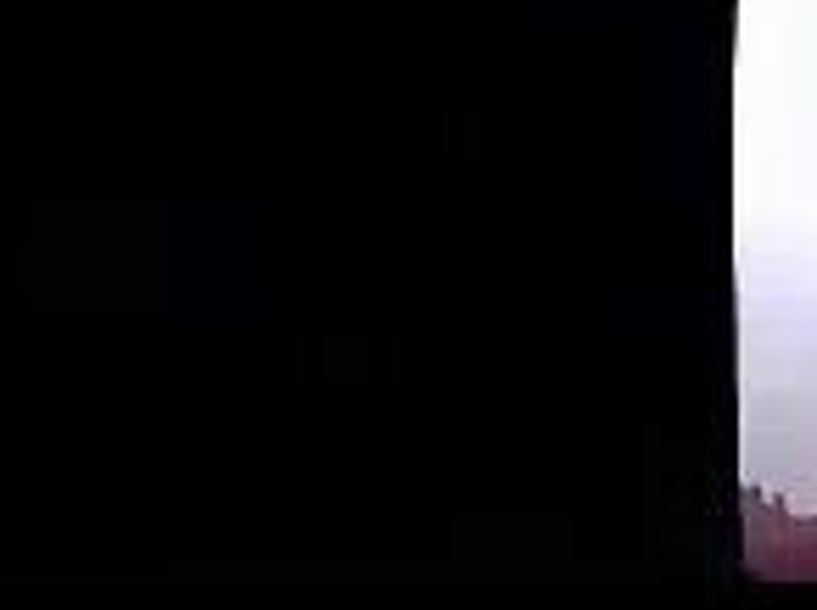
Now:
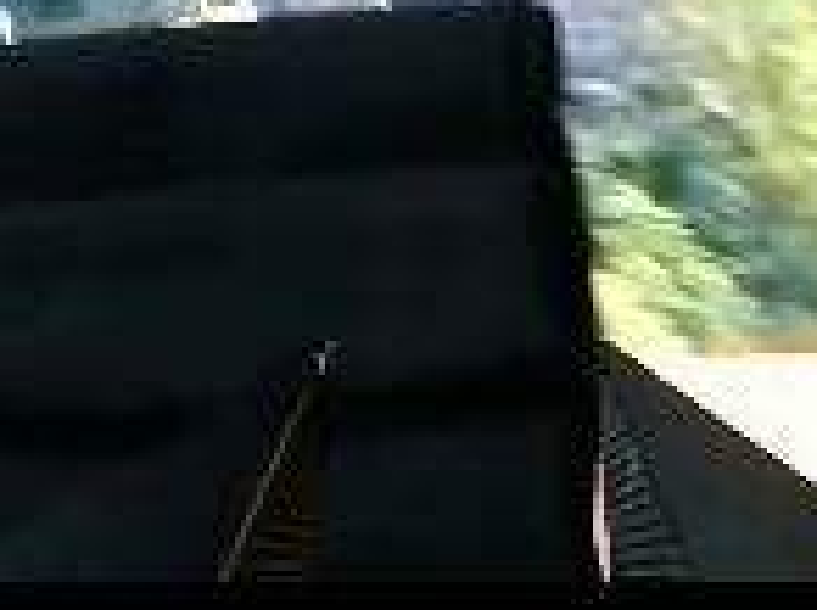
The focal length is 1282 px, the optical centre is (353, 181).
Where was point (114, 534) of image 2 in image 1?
on the gripper
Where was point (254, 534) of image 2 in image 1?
on the gripper
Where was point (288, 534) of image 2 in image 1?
on the gripper
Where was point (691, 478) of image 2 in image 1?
on the gripper
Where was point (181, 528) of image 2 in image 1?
on the gripper
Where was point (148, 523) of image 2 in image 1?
on the gripper
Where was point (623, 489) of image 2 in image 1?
on the gripper
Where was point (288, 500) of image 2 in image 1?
on the gripper
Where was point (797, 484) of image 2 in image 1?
on the gripper
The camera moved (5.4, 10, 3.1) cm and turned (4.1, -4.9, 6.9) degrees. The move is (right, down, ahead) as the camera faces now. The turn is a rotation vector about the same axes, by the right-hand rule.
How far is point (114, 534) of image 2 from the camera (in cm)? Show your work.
In image 1: it moves with the camera, so can't triangulate
Depth ≈ 11.0 cm
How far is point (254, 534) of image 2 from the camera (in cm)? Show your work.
In image 1: it moves with the camera, so can't triangulate
Depth ≈ 12.4 cm
